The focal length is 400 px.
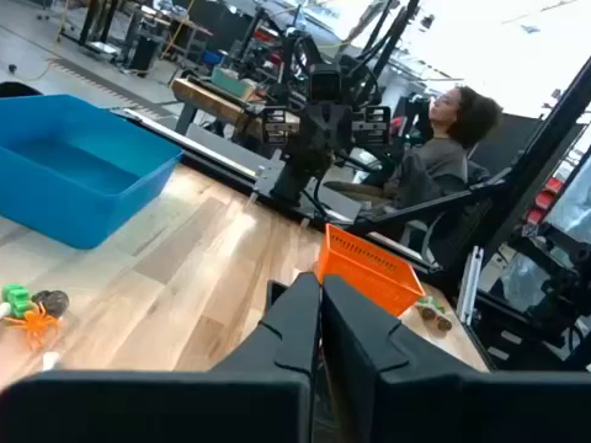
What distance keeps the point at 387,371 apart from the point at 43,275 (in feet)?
1.149

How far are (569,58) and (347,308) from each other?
4.409 m

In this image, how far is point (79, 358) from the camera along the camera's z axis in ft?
0.896

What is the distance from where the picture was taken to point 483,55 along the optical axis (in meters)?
3.837

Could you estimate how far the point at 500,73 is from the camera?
3808 millimetres

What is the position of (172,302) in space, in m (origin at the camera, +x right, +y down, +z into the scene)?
(-0.117, 0.077, 0.376)

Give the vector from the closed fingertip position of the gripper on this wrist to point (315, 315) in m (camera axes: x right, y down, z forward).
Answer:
(-0.004, -0.001, -0.031)

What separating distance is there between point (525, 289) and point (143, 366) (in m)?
2.905

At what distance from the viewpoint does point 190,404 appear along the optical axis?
3.5 cm

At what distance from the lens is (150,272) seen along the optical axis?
40.1cm

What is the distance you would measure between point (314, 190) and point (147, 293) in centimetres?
48.8

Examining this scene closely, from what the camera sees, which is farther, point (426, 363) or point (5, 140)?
point (5, 140)

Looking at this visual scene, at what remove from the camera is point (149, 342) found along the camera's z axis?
31.8cm

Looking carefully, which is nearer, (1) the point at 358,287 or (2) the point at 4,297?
(2) the point at 4,297

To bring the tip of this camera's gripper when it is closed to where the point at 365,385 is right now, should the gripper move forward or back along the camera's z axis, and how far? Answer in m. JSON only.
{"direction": "back", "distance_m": 0.041}

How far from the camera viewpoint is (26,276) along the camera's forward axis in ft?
1.039

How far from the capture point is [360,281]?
0.550 m

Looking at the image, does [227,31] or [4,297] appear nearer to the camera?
[4,297]

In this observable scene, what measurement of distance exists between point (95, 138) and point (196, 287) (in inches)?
12.61

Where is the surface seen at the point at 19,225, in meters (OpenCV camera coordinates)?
(-0.262, 0.004, 0.370)

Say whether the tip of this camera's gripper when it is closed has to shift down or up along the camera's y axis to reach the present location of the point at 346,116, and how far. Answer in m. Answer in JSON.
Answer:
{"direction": "up", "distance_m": 0.168}

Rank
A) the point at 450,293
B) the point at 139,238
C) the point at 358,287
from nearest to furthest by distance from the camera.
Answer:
the point at 139,238 → the point at 358,287 → the point at 450,293

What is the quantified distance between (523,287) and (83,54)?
5.112m

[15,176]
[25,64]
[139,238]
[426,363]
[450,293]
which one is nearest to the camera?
[426,363]

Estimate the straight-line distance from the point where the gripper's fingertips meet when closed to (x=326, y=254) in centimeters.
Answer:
44.0

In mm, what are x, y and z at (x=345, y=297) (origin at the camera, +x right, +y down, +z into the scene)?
(11, 17, 88)

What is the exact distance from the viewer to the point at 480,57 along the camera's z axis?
12.636ft
